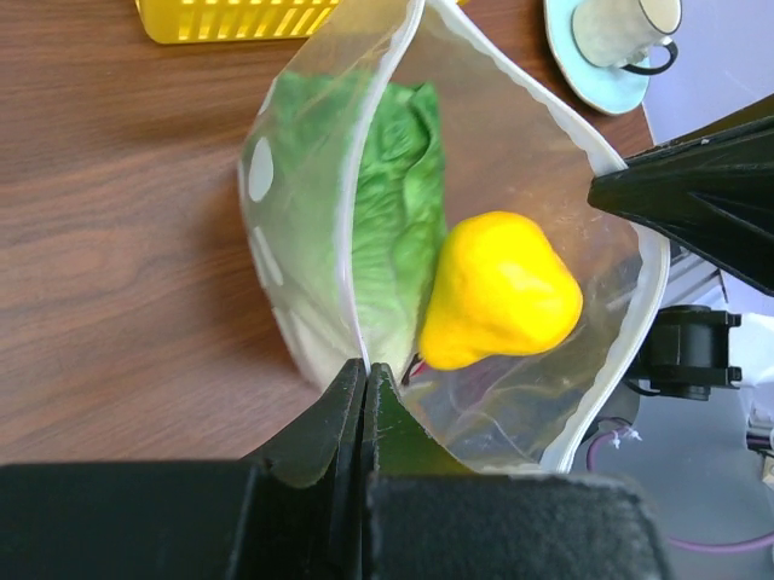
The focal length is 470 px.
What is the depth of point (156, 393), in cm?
32.5
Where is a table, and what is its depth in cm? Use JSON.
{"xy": [122, 314], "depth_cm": 31.9}
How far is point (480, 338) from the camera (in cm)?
22.6
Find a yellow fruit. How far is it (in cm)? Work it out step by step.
Position in the image: (502, 291)
Edge pixels: (429, 299), (570, 272)
Size in pixels = sqrt((570 - 429)^2 + (299 - 272)^2) = 144 px
Actual size ≈ 6.7 cm
Depth = focal length * actual size / size in pixels = 470 * 6.7 / 144 = 21.9 cm
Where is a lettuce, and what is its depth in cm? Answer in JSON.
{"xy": [410, 181], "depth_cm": 20.7}
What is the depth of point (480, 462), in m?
0.196
